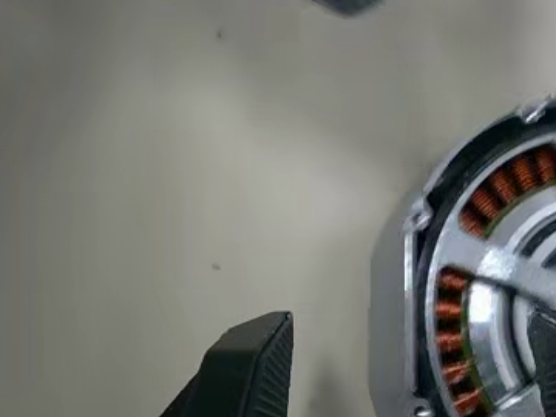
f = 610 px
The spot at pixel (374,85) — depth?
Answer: 144 mm
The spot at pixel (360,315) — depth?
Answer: 126 mm
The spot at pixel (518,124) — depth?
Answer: 127 mm
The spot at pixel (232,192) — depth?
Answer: 133 mm
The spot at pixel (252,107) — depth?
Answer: 140 mm
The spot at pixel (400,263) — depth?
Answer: 125 mm
